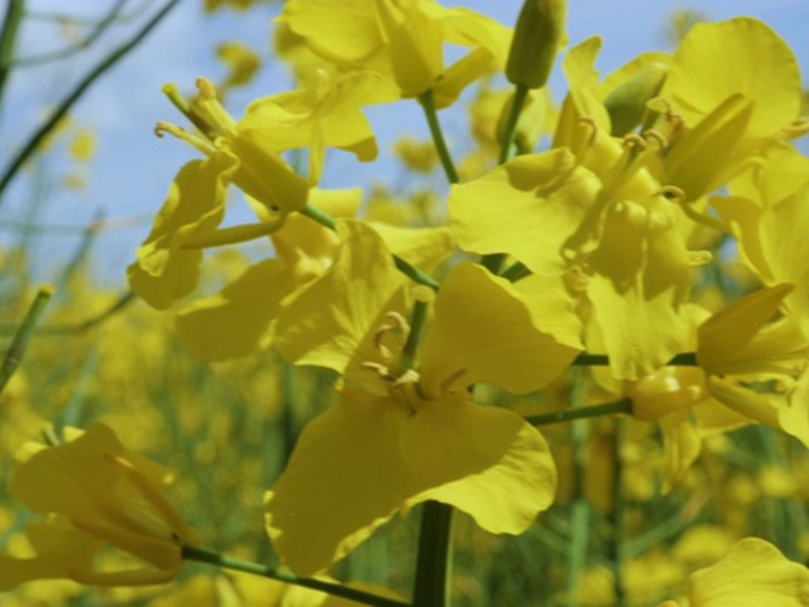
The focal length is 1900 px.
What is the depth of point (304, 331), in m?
0.114
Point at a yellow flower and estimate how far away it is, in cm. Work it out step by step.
Pixel: (412, 407)
Edges: (297, 572), (499, 279)
Apparent size = √((499 - 297)² + (572 - 279)²) = 356 px
Physical size ≈ 2.1 cm
Distance from the camera = focal length · physical size / apparent size = 1900 · 2.1 / 356 = 11.2 cm
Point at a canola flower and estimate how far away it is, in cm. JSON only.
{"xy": [90, 518], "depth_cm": 12.4}
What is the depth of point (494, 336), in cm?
11.3
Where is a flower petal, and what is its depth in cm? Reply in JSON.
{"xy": [481, 462], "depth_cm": 11.0}
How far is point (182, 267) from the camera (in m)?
0.119
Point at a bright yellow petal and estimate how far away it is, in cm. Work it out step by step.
Pixel: (339, 483)
Edges: (287, 565), (390, 400)
Apparent size = √((390 - 287)² + (565 - 400)²) = 195 px
Physical size ≈ 1.1 cm
Distance from the camera = focal length · physical size / apparent size = 1900 · 1.1 / 195 = 10.7 cm
